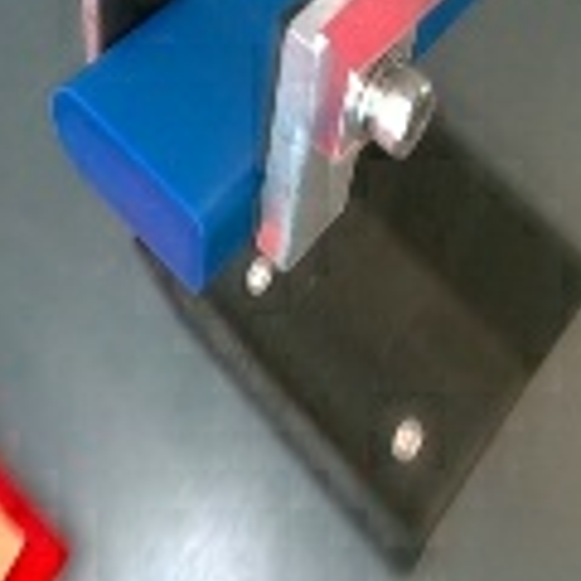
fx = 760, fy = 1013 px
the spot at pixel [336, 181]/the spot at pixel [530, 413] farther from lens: The spot at pixel [530, 413].
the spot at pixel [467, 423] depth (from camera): 302 millimeters.
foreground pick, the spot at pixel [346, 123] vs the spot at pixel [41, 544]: The spot at pixel [346, 123].
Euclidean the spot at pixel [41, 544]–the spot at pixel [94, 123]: 181 millimeters.
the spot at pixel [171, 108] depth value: 142 millimeters.
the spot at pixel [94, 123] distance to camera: 138 millimeters.
